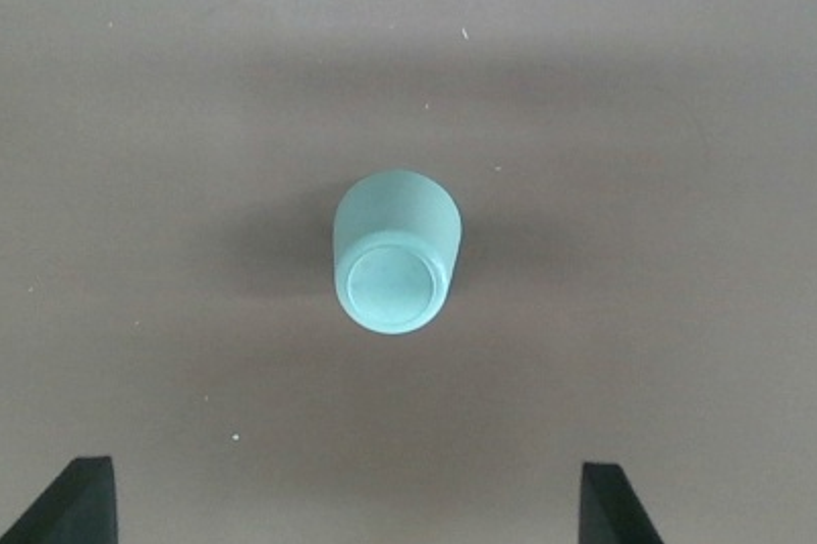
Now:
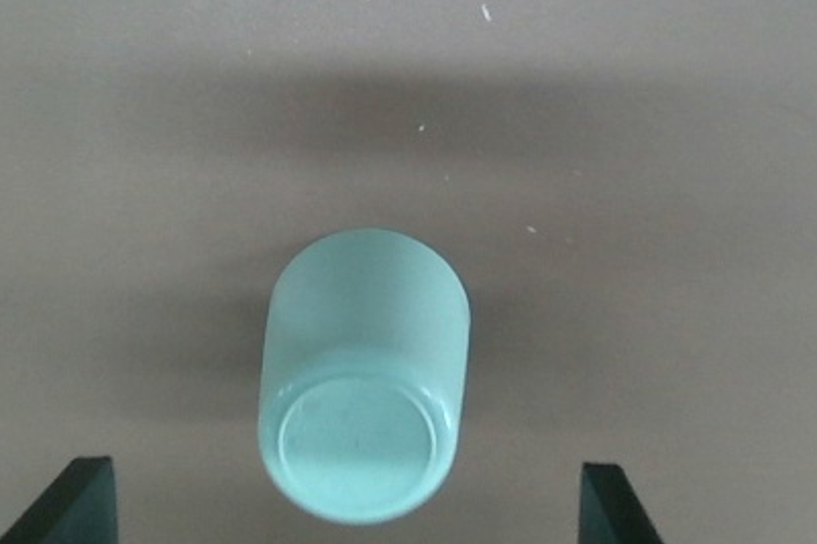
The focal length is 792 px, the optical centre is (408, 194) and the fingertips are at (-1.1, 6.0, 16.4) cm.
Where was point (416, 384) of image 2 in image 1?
[425, 251]
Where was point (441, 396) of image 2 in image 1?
[439, 260]
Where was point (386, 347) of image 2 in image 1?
[407, 230]
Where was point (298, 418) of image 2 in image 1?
[357, 272]
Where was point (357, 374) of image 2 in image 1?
[390, 245]
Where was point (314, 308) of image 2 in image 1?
[363, 212]
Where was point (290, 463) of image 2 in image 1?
[353, 296]
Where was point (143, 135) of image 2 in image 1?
[252, 113]
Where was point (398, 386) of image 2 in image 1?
[414, 252]
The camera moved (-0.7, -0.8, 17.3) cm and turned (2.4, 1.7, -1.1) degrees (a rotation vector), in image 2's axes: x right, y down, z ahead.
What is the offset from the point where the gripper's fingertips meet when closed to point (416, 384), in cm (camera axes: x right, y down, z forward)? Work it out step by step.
In image 1: (425, 251)
Lens distortion: small
With the camera's turn undone = (425, 251) rotated by (-2.4, -1.7, 1.1) degrees = (400, 285)
Shift in y = 285 - 384 = -99 px
Pixels from centre = 285 - 194 = 91 px
Depth = (focal length * move down - pixels from centre * move ahead) / shift = (792 * (-0.8) - 91 * 17.3) / (-99) = (-633.6 - 1574.3) / (-99) = -2207.9 / (-99) = 22.3 cm
Right of the camera = (x - centre x) * depth / focal length = (416 - 408) * 22.3 / 792 = 0.2 cm
Down from the camera = (y - centre y) * depth / focal length = (384 - 194) * 22.3 / 792 = 5.3 cm
From the fingertips = (right, down, depth) - fingertips = (0.2, 5.3, 22.3) - (-1.1, 6.0, 16.4) = (1.3, -0.7, 5.9) cm
If I closed now, would that point be between the fingertips? no
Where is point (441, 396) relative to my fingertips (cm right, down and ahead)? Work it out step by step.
In image 1: (439, 260)
Lens distortion: small
With the camera's turn undone = (439, 260) rotated by (-2.4, -1.7, 1.1) degrees = (414, 294)
Shift in y = 294 - 396 = -102 px
Pixels from centre = 294 - 194 = 100 px
Depth = (focal length * move down - pixels from centre * move ahead) / shift = (792 * (-0.8) - 100 * 17.3) / (-102) = (-633.6 - 1730) / (-102) = -2363.6 / (-102) = 23.2 cm
Right of the camera = (x - centre x) * depth / focal length = (441 - 408) * 23.2 / 792 = 1.0 cm
Down from the camera = (y - centre y) * depth / focal length = (396 - 194) * 23.2 / 792 = 5.9 cm
From the fingertips = (right, down, depth) - fingertips = (1.0, 5.9, 23.2) - (-1.1, 6.0, 16.4) = (2.1, -0.1, 6.8) cm
If I closed now, would that point be between the fingertips? no
